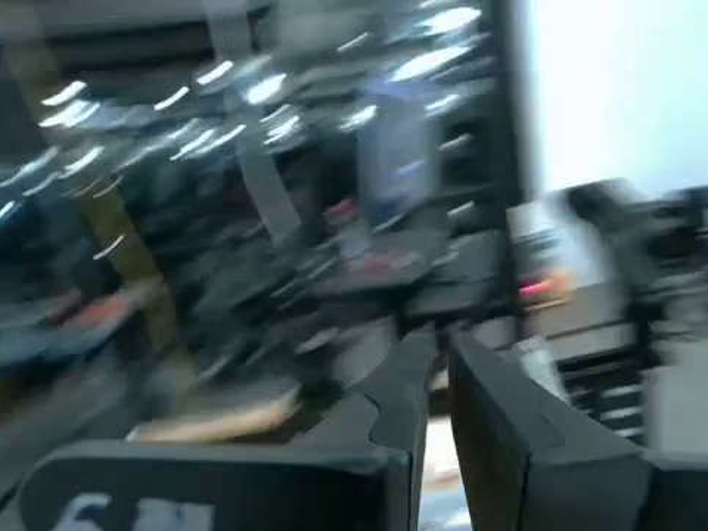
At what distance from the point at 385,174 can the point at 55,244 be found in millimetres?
2015

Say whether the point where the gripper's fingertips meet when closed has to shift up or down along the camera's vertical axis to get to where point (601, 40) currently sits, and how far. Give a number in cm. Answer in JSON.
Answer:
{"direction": "up", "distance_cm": 111.9}

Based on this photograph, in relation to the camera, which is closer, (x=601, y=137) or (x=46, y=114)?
(x=601, y=137)

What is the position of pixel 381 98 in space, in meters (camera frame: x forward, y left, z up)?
(2.584, -0.152, 0.904)

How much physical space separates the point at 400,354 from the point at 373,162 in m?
2.60

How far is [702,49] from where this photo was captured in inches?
84.39

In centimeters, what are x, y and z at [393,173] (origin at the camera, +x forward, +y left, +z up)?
(261.7, -21.9, 50.4)

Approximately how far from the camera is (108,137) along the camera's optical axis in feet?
9.55

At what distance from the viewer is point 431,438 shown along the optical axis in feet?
2.65

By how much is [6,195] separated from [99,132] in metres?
0.64

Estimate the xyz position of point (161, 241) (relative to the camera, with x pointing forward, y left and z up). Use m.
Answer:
(2.999, 1.162, 0.147)

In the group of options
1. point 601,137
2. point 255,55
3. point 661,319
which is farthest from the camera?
point 255,55

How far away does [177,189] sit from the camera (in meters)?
2.94

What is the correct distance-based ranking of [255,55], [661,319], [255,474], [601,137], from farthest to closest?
[255,55] → [601,137] → [661,319] → [255,474]

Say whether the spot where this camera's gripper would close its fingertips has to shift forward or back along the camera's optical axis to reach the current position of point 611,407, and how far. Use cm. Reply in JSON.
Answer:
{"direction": "forward", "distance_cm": 77.6}

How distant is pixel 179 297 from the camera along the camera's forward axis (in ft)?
9.93

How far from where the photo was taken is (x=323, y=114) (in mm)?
2719

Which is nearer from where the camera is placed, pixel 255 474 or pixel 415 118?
pixel 255 474

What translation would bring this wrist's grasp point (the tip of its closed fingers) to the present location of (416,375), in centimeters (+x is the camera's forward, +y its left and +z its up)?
(-2.7, 0.8, 0.1)

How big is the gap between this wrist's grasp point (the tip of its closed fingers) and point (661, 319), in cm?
88.1

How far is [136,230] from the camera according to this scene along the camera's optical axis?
298.8 centimetres

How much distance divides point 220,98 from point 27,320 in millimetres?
1542

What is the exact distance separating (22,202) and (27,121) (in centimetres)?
46.3

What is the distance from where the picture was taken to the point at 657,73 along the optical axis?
220.4 centimetres

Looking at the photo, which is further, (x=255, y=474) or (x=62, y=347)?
(x=62, y=347)

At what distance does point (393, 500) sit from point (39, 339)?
9.194 feet

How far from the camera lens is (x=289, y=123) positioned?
2.76 meters
